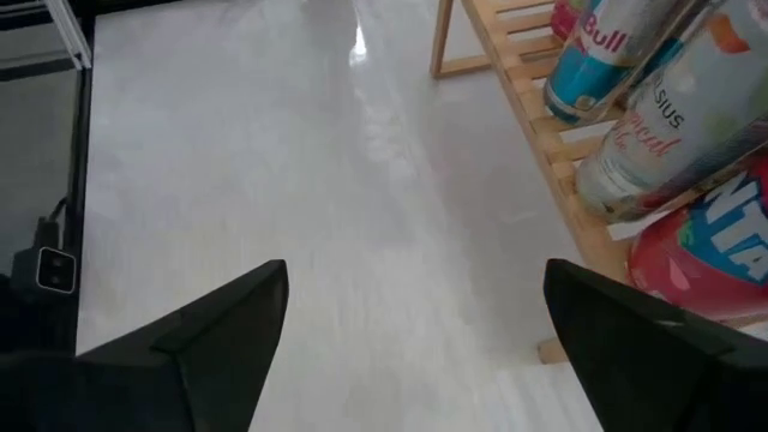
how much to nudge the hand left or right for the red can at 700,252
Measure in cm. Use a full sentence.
To line the gripper up with the red can at 700,252, it needs to move 14.8 cm right.
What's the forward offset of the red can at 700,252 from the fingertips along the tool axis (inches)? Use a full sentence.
The gripper's remaining advance to be level with the red can at 700,252 is 3.1 in.
